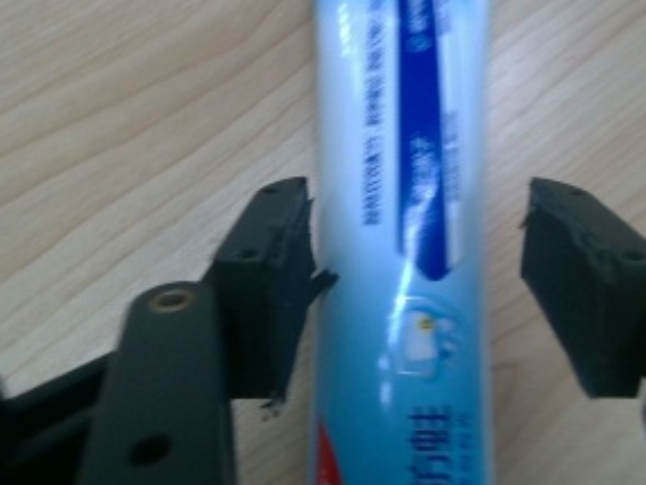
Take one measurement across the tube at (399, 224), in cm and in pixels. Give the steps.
Physical span ≈ 3.5 cm
Edges: (320, 224), (481, 224)
Apparent span = 481 - 320 = 161 px
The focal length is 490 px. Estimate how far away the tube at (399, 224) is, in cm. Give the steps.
Depth = focal length · physical span / apparent span = 490 · 3.5 / 161 = 10.7 cm
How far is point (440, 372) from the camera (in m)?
0.10
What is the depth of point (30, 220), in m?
0.13
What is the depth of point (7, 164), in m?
0.14
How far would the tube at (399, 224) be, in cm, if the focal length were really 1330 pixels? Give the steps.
Depth = focal length · physical span / apparent span = 1330 · 3.5 / 161 = 28.9 cm
